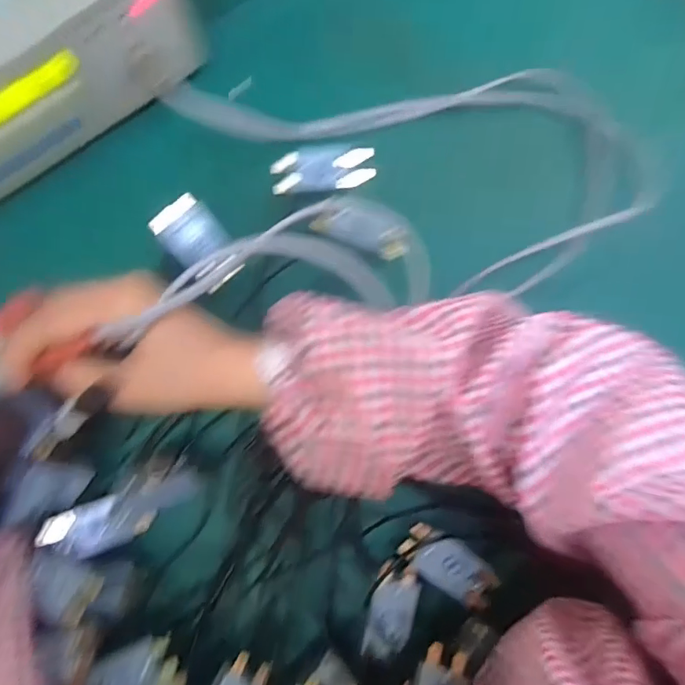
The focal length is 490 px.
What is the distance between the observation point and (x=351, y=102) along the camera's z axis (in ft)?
1.632

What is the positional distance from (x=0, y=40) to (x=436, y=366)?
1.114 ft

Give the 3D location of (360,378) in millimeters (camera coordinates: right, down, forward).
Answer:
(9, 19, 260)

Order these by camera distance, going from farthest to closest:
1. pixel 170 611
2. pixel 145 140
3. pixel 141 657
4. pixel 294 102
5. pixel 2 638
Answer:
pixel 294 102 > pixel 145 140 > pixel 170 611 > pixel 141 657 > pixel 2 638

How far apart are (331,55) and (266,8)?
71 millimetres

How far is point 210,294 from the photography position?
0.376 m

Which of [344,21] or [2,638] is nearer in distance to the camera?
[2,638]

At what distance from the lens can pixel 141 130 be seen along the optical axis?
41.5 cm

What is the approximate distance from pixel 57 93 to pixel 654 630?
1.553 ft

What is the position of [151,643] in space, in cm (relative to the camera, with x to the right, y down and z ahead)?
(-12.4, 19.5, 31.4)

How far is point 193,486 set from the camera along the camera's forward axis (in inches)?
13.62

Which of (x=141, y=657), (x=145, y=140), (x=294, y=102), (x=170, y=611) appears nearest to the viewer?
(x=141, y=657)

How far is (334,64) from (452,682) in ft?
1.671

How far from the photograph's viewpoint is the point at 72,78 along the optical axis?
1.133 ft

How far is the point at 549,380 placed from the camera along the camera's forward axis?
0.266 meters

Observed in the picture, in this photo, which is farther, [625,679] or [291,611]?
[291,611]

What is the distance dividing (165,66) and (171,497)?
1.037 feet

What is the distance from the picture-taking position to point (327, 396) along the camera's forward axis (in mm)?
267

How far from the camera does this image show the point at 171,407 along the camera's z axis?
26.6cm

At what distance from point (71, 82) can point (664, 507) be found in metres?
0.434

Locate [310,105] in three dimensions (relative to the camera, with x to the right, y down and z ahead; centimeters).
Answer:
(-3.1, -23.2, 48.3)

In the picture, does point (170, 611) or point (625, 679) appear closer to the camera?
point (625, 679)

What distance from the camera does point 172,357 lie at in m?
0.260
